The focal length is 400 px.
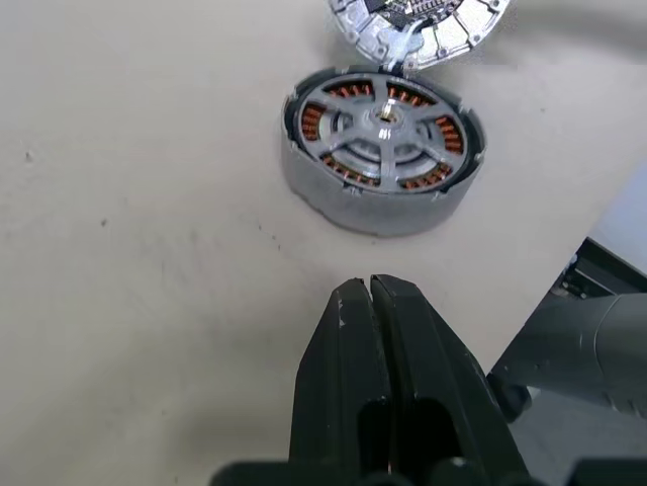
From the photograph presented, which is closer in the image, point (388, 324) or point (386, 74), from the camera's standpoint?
point (388, 324)

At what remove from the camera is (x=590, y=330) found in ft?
1.054

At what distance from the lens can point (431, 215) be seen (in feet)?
0.532

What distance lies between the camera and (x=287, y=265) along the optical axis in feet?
0.498

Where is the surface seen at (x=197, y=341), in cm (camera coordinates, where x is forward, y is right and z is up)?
(13.1, -4.2, -3.1)

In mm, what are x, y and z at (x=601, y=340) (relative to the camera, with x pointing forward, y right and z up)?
(310, 216, -74)

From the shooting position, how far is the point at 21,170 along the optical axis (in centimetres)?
16.1

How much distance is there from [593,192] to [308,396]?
0.643 feet

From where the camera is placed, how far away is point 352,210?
0.514ft

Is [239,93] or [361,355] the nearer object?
[361,355]

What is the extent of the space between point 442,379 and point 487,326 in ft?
0.313

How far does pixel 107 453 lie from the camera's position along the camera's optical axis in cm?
11.1

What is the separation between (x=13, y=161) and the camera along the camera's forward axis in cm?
16.3

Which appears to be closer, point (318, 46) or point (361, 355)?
point (361, 355)

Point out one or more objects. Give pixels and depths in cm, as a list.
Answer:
- housing (380, 201): 15.1 cm

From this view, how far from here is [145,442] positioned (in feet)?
0.372

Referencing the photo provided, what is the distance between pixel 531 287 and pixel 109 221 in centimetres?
16.8

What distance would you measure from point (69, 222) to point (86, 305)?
37mm
